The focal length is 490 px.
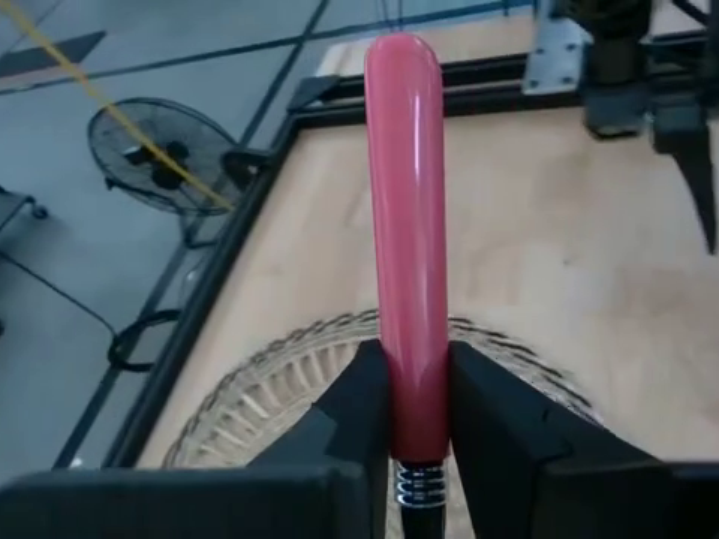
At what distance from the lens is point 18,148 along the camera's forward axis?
3139mm

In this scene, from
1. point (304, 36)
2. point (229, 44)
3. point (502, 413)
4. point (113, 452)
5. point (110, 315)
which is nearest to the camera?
point (502, 413)

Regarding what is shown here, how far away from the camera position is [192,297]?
0.504 m

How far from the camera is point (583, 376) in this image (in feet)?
1.099

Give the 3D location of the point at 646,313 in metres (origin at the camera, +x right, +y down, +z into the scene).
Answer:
(0.206, 0.032, 0.343)

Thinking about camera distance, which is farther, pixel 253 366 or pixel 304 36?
pixel 304 36

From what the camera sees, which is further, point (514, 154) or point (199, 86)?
point (199, 86)

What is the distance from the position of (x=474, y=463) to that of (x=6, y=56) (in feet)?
18.764

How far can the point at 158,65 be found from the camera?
312.2 cm

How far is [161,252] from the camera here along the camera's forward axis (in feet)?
6.578

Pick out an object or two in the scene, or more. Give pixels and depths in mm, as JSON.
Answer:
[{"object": "glossy pink handle", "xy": [408, 196], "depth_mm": 94}, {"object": "small metal coil", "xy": [417, 482], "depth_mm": 93}]

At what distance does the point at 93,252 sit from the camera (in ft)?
7.154

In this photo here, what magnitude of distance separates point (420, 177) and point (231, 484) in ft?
0.233

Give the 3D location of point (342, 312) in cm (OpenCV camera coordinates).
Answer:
(-1.5, 3.9, 44.1)

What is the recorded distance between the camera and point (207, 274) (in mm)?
515

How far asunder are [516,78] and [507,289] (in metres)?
0.259

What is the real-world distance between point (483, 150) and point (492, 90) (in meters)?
0.075

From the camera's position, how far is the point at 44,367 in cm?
186.1
